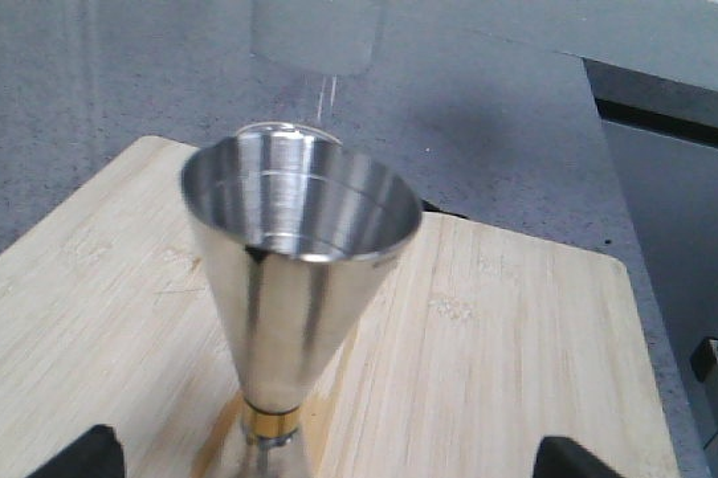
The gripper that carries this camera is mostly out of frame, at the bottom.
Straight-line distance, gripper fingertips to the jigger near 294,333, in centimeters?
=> 3 cm
